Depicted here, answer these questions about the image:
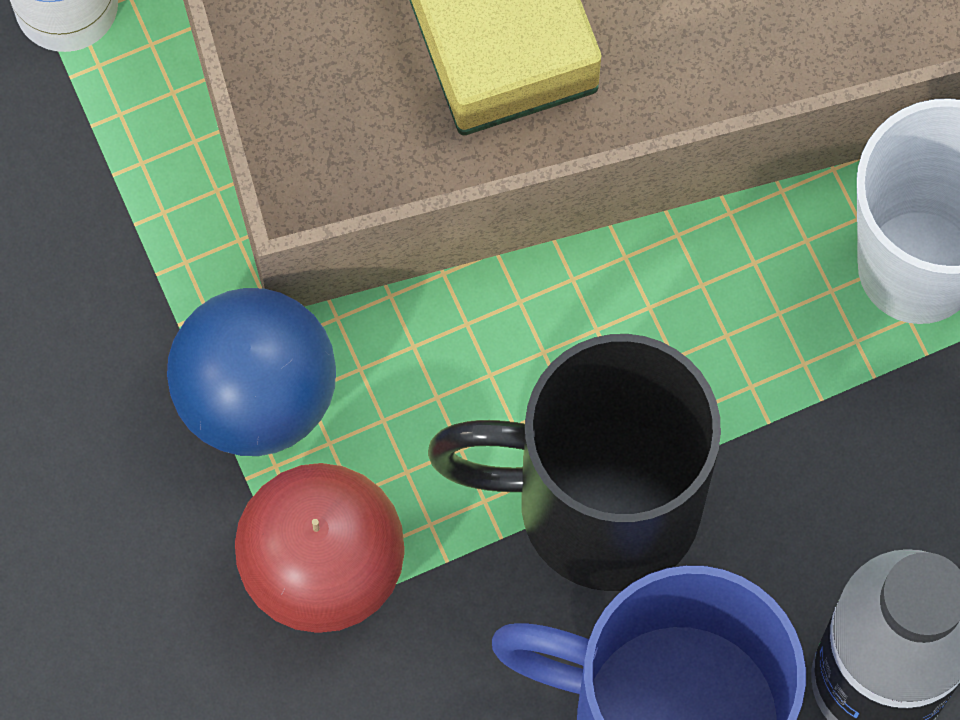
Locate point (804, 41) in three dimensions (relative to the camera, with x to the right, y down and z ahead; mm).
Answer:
(135, -133, 1426)

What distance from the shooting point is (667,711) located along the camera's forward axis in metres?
1.343

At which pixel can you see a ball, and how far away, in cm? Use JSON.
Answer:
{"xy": [251, 372], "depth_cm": 131.9}

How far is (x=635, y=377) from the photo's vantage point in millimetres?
1317

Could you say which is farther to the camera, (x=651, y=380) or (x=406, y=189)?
(x=406, y=189)

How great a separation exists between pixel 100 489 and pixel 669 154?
26.5 centimetres

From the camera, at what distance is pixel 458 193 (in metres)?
1.330

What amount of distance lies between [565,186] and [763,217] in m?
0.104

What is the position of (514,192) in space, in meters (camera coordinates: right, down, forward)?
(0.013, -0.065, 1.334)

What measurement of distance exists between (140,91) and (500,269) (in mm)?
169

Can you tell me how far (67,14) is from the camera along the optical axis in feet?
4.564

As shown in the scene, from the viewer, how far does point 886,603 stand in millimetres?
1209

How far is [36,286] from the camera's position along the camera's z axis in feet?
4.587

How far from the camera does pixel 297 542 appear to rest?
1305 mm

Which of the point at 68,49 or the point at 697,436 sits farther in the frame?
the point at 68,49

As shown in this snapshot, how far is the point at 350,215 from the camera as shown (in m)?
1.404

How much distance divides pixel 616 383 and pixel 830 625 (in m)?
0.129
